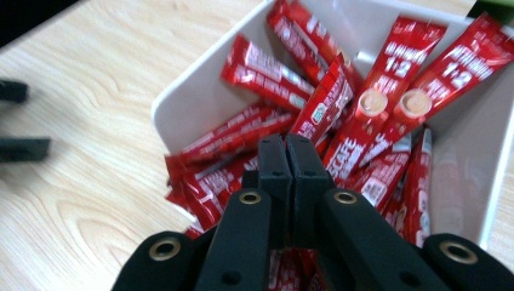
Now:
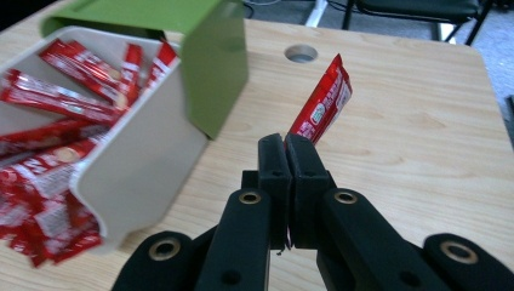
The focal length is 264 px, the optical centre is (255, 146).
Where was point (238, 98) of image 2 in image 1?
hidden
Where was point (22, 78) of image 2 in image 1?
[252, 50]
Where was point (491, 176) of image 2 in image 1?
out of view
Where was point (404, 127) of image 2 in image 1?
out of view
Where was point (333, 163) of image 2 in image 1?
out of view
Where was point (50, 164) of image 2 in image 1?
hidden
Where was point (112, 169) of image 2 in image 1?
hidden
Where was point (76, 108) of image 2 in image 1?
[297, 100]
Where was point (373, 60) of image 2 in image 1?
out of view
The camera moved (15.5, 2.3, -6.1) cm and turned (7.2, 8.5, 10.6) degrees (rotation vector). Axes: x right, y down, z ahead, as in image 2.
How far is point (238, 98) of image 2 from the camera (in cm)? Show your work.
In image 1: hidden, so can't triangulate
Estimated depth ≈ 34.2 cm
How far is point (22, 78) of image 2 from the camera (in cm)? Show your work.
In image 1: (252, 50)
Lens distortion: small
Without the rotation = (252, 50) rotated by (-7.2, -8.5, -10.6) degrees = (199, 90)
Shift in x = 199 − 22 = 177 px
Pixels from centre = 199 − 255 = -56 px
Depth = (focal length × move right − pixels from centre × move ahead) ÷ shift = (264 × 15.5 − (-56) × (-6.1)) ÷ 177 = (4092 − 341.6) ÷ 177 = 3750.4 ÷ 177 = 21.2 cm
